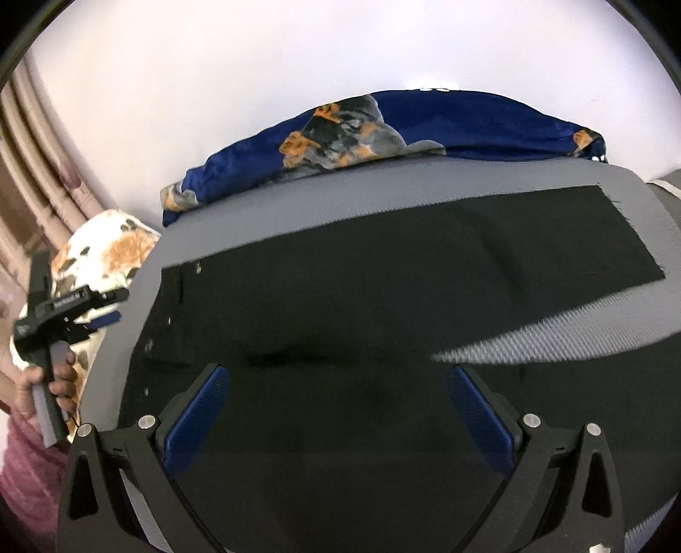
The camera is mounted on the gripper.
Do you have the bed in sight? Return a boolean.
True

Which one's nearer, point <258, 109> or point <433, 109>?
Point <433, 109>

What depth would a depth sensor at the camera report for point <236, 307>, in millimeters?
Approx. 307 mm

